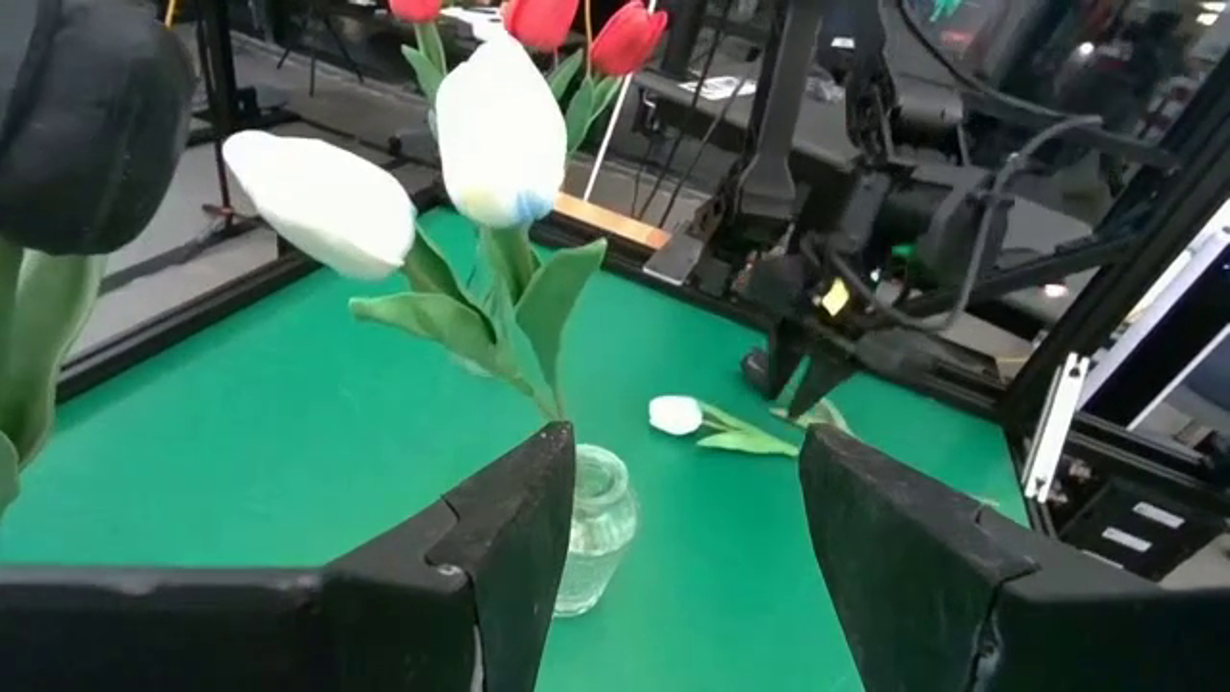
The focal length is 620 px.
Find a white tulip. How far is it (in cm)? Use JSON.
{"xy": [502, 133], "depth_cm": 15.0}
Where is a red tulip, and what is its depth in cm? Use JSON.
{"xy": [625, 41], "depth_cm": 36.4}
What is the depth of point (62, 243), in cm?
10.5
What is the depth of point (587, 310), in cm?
66.7
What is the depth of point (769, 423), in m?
0.589
